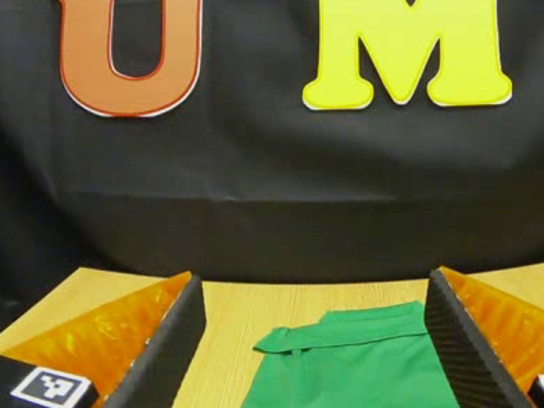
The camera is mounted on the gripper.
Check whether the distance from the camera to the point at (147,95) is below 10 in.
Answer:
Nope.
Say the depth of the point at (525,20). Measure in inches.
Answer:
22.6 in.
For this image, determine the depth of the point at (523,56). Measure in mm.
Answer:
597 mm.
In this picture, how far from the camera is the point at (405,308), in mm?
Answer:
635 mm.
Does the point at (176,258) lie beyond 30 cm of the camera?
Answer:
Yep.
